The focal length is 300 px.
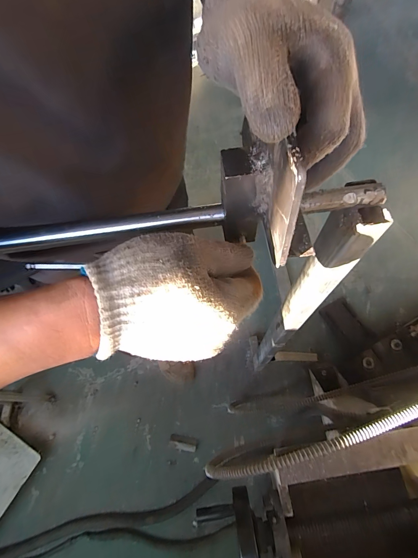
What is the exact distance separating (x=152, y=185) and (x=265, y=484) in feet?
3.525

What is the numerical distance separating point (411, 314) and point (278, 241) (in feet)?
4.323

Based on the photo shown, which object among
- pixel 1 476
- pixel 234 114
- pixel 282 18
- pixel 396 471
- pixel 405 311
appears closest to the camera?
pixel 282 18

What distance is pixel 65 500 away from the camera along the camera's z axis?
41.53 inches

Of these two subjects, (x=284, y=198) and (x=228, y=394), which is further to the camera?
(x=228, y=394)

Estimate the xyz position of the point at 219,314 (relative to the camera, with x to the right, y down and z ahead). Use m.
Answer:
(0.007, 0.024, 0.200)

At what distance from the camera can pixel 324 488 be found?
2.104 feet

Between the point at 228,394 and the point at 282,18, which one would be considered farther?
the point at 228,394

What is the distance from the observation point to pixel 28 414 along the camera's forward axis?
117.1cm

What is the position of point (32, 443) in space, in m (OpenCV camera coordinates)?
(-0.667, 0.621, 1.129)

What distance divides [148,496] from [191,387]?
0.386 metres

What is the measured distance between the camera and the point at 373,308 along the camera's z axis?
1.271m

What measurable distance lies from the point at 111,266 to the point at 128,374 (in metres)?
1.115

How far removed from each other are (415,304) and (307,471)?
3.398 ft

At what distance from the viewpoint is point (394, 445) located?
55.3 centimetres

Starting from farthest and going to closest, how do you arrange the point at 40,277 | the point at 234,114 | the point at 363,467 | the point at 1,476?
1. the point at 234,114
2. the point at 1,476
3. the point at 363,467
4. the point at 40,277

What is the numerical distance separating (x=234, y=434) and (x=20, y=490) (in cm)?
78.9

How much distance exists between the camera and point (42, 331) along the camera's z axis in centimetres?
17.8

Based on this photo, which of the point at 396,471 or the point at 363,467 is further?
the point at 396,471

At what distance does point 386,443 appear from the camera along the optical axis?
556 mm

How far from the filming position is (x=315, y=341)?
3.981 ft

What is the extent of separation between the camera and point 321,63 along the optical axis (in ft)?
0.589

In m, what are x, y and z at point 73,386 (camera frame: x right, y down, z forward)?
(-0.546, 0.434, 1.207)
